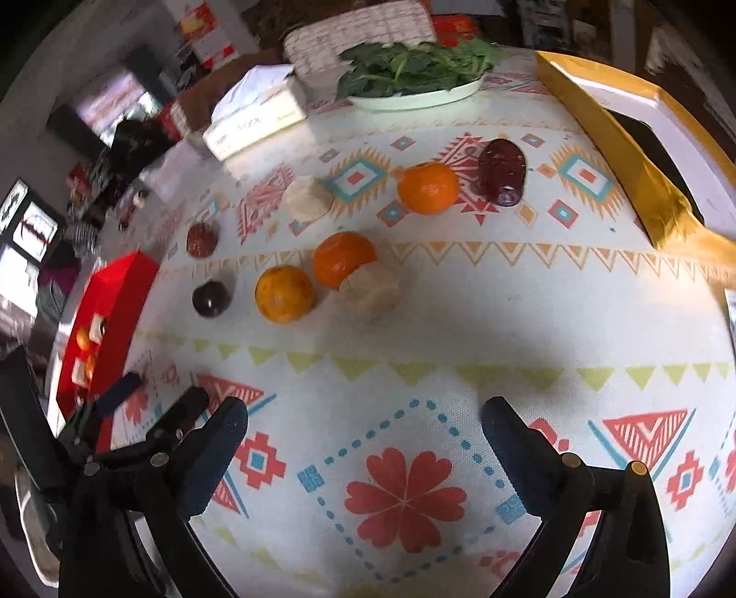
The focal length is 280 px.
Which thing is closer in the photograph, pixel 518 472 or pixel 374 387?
pixel 518 472

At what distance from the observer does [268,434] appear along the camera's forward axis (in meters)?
0.14

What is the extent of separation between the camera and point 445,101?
8.59 inches

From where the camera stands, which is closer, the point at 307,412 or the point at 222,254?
the point at 307,412

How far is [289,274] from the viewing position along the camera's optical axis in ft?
0.47

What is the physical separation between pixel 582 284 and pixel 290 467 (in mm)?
184

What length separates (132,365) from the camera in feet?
0.71

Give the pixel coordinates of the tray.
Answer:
(117, 299)

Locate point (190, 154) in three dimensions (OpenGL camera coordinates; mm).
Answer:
(-376, 355, -451)

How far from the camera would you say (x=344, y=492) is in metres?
0.12

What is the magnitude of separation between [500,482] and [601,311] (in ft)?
0.33

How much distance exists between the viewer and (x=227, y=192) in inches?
10.87

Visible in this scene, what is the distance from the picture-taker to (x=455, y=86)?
0.650 ft

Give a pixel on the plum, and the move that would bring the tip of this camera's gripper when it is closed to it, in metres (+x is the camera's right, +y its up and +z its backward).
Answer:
(210,298), offset (-0.107, 0.050, -0.046)

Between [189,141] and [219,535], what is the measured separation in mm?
812

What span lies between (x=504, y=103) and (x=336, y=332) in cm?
28.7

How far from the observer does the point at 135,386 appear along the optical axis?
0.626 feet

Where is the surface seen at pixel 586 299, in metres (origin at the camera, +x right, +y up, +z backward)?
(0.118, 0.010, -0.115)

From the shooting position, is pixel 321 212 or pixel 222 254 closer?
pixel 321 212

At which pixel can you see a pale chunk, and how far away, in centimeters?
[373, 290], 12.4 centimeters
